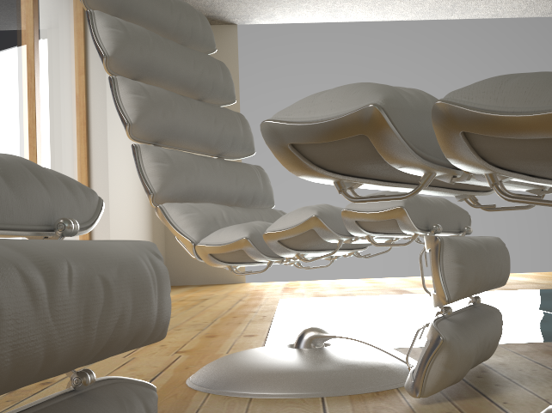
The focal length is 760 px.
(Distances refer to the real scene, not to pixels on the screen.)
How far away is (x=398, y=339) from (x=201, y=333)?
768 millimetres

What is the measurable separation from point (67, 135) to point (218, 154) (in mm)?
2987

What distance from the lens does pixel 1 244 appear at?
0.61 metres

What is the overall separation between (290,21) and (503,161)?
682 centimetres

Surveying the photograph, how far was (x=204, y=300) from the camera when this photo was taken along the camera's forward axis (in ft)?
15.5

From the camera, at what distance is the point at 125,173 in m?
5.62

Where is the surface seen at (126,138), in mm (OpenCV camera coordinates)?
(-1098, -500, 5722)

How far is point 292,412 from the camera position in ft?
4.33

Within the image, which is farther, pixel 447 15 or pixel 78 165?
pixel 447 15

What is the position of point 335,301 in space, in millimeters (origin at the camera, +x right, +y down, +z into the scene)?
(324, 517, 4100)

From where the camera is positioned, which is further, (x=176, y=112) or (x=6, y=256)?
(x=176, y=112)

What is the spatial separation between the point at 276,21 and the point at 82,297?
6.82 metres

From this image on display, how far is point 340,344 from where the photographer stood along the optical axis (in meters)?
1.72

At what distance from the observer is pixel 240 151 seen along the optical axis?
2054 millimetres

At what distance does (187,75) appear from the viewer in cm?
191

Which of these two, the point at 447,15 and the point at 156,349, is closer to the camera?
the point at 156,349

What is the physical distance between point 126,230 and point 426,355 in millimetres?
4484

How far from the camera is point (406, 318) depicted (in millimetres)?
2955

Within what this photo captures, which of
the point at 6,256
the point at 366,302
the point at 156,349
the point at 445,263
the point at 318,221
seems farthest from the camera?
the point at 366,302

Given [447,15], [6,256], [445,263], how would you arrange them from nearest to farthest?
1. [6,256]
2. [445,263]
3. [447,15]

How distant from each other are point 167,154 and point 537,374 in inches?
36.2

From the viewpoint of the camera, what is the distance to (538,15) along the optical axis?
7192mm

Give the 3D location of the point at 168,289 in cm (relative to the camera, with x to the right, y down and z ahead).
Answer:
(-12, 9, 87)
